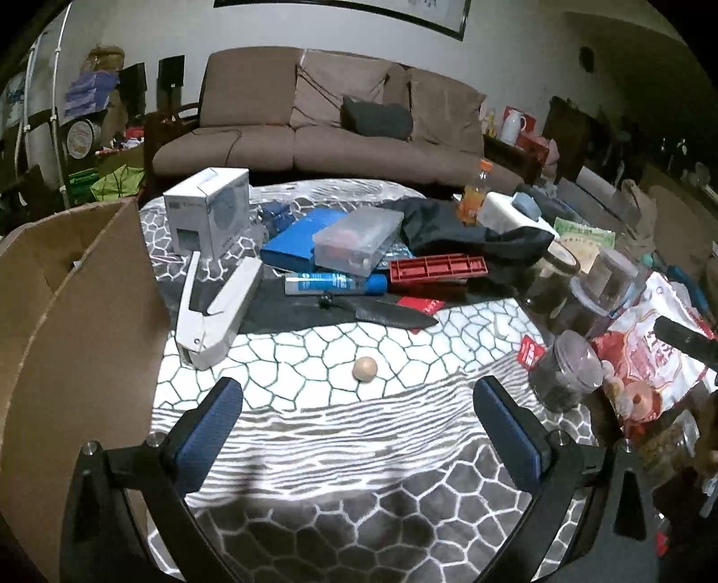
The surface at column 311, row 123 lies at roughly 1250 mm from the camera.
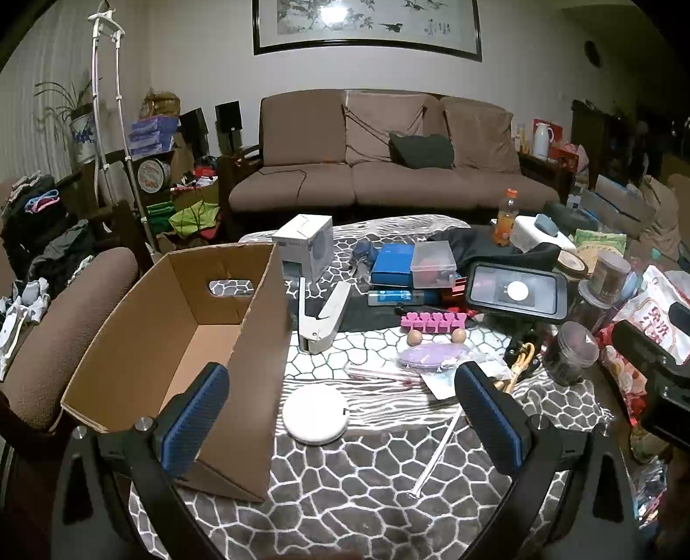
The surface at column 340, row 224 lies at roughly 1311 mm from the camera.
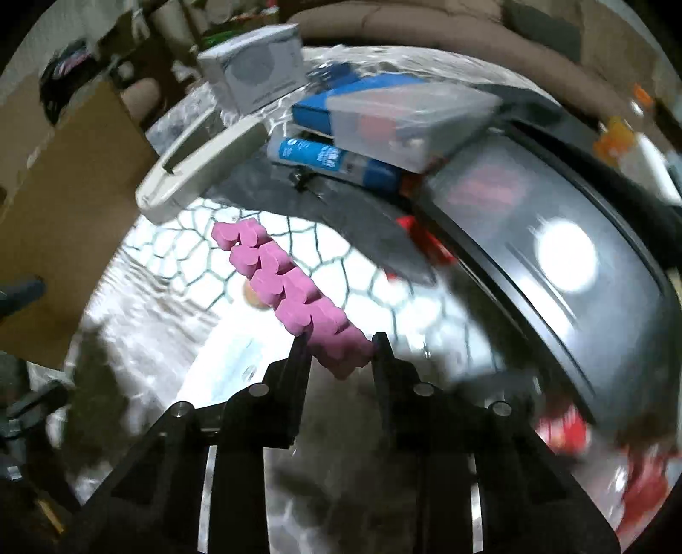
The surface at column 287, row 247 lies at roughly 197 mm from the camera.
